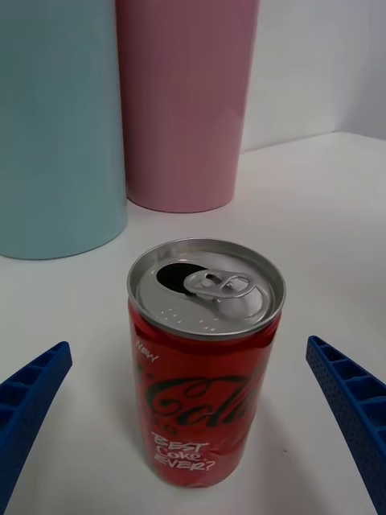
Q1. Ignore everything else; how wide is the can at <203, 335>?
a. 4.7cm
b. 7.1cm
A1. a.

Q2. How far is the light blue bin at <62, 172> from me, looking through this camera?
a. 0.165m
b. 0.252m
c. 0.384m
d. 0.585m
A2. b.

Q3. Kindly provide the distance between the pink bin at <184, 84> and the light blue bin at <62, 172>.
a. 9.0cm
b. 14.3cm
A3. b.

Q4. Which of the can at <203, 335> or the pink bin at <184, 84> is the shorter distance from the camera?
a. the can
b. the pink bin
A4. a.

